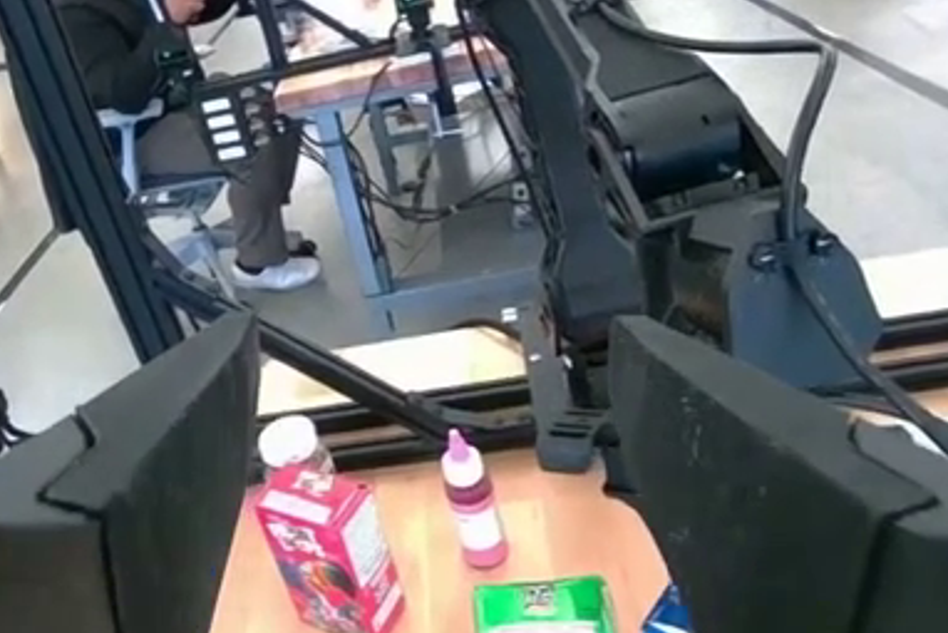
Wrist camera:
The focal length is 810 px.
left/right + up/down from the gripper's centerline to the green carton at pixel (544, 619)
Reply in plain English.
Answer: 8.2 cm right and 28.9 cm down to line up with the green carton at pixel (544, 619).
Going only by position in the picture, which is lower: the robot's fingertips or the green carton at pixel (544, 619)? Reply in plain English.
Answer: In the picture, the green carton at pixel (544, 619) appears lower than the robot's fingertips.
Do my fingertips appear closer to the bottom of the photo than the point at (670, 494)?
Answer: No.
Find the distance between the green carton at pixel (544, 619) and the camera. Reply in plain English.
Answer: 41.7 cm, roughly.
